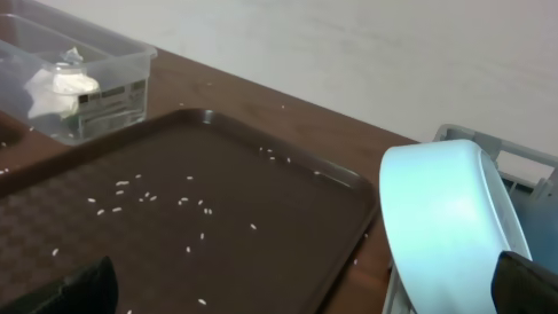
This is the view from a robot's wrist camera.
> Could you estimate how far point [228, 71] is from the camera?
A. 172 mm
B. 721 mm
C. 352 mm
B.
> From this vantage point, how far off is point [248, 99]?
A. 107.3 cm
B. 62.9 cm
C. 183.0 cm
B.
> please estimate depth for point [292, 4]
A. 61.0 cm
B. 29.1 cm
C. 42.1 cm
A.
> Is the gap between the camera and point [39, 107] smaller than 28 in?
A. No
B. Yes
B.
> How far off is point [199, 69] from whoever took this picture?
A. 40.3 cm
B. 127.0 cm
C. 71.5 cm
C.
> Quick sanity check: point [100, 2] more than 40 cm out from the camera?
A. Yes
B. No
A.
